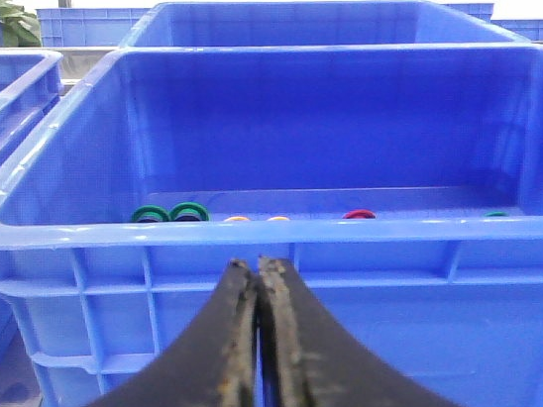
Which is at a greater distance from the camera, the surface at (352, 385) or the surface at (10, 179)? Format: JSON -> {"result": "surface at (10, 179)"}
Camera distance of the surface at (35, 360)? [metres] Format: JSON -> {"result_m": 0.238}
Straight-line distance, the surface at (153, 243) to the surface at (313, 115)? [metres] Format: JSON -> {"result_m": 0.336}
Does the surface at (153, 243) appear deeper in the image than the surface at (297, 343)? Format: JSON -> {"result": true}
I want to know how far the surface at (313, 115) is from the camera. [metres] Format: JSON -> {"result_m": 0.501}
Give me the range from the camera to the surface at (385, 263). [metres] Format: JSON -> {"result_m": 0.219}
